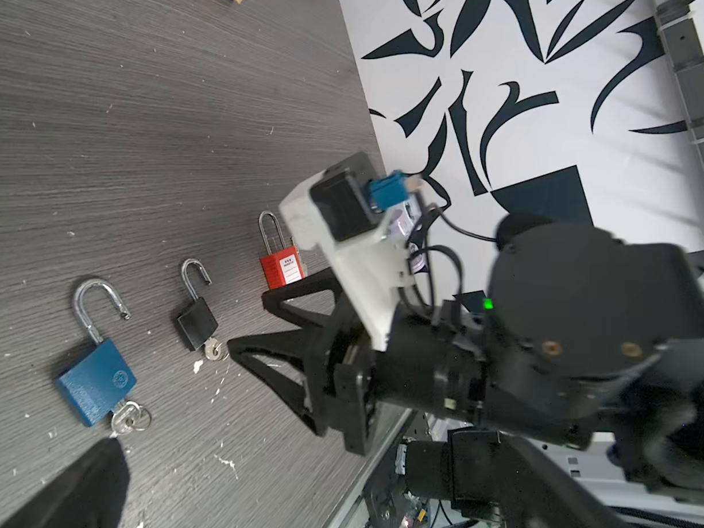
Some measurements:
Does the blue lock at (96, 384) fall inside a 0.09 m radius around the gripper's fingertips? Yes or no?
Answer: No
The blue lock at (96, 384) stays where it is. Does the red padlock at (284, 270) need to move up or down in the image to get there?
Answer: Down
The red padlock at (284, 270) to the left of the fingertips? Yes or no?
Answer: Yes
